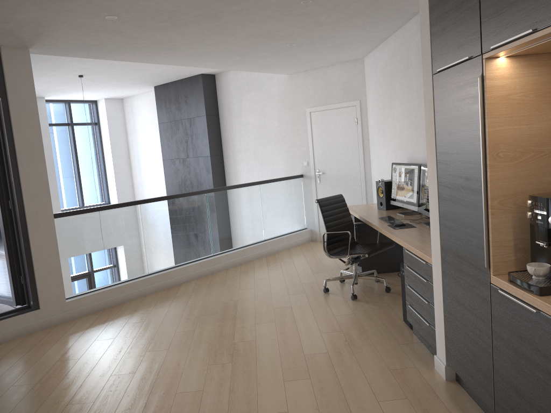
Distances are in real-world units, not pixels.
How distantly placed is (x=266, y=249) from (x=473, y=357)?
4.59 m

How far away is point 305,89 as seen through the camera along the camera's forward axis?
24.4 ft

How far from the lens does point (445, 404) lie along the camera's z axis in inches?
109

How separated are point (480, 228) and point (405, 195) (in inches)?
101

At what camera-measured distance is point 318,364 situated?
3398 millimetres

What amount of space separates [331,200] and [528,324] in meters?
3.14

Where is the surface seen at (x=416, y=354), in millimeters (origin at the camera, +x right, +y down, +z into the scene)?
(1011, 1062, 3430)

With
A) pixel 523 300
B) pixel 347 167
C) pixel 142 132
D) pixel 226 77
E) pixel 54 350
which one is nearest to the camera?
pixel 523 300

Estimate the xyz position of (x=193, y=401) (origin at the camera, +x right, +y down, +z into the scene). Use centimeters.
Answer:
(-52, 125, 304)

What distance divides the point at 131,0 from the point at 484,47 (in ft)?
8.11

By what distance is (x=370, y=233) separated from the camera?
216 inches

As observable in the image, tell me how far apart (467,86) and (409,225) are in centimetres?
214

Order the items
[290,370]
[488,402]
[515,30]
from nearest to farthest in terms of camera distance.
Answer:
[515,30], [488,402], [290,370]

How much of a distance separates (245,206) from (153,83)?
3.80 m

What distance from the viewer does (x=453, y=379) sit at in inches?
119

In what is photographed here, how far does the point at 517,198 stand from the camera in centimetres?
227

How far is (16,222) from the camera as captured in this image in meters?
4.59

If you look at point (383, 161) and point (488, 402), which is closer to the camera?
point (488, 402)

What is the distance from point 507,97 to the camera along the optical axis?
221cm

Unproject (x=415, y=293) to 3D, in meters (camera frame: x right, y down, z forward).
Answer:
(1.02, 0.63, 3.46)

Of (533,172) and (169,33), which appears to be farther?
(169,33)

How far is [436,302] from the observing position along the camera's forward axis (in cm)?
309

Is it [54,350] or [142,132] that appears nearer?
[54,350]
